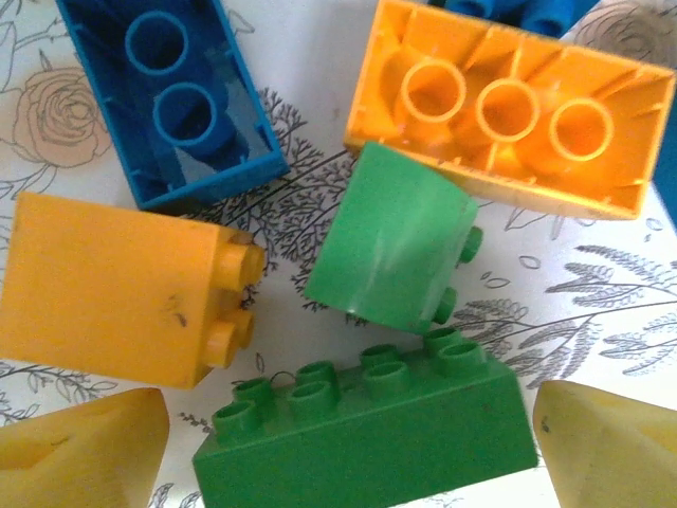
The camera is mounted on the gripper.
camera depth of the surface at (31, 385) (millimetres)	108
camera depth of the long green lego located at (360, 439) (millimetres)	77
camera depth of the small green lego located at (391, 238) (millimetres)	79
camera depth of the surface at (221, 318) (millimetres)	88
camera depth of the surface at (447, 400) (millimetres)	77
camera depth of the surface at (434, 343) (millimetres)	94
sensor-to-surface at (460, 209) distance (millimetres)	85
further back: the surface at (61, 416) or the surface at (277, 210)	surface at (277, 210)
